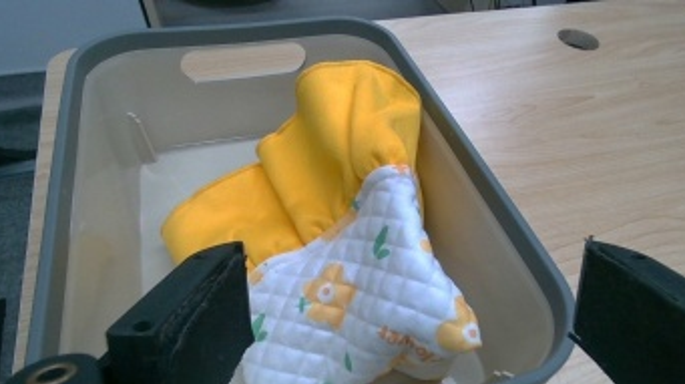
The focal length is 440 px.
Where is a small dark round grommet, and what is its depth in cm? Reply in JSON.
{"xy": [573, 37], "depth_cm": 50.5}
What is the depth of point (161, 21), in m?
1.371
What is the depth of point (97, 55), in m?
0.256
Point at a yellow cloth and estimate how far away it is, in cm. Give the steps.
Location: (272, 206)
Endpoints: (171, 252), (408, 86)
Size in pixels = √((408 - 171)² + (252 - 86)²) = 289 px
Real size ≈ 16.3 cm
Distance from the camera = focal length · real size / size in pixels = 440 · 16.3 / 289 = 24.8 cm
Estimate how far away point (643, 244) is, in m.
0.312
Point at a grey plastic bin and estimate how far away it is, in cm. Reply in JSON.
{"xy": [165, 121], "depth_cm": 30.7}
